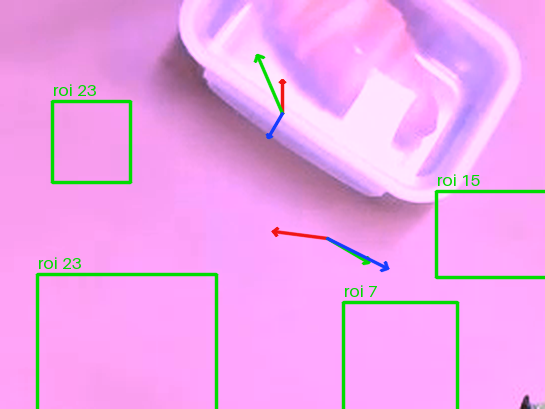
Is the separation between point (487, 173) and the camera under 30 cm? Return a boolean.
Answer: False
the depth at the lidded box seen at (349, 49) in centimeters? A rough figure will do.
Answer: About 44 cm
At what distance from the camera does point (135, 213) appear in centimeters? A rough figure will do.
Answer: About 44 cm
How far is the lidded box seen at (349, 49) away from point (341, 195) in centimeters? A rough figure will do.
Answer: About 9 cm
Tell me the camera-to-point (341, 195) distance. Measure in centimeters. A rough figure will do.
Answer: About 46 cm
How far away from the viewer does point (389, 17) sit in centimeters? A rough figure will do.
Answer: About 45 cm
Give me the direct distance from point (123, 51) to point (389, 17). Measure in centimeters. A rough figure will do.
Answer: About 17 cm
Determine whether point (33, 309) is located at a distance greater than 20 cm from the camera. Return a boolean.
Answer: True
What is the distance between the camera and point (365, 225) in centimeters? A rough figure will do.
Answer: About 46 cm
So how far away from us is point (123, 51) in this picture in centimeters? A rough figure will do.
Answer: About 46 cm
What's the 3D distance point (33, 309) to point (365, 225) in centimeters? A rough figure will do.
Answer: About 21 cm
